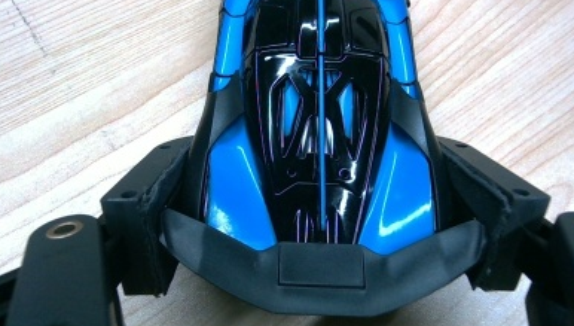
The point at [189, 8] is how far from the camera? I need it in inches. 5.7 in
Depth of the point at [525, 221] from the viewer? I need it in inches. 2.7 in
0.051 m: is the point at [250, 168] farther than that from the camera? Yes
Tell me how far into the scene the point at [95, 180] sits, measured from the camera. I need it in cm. 11.0 cm
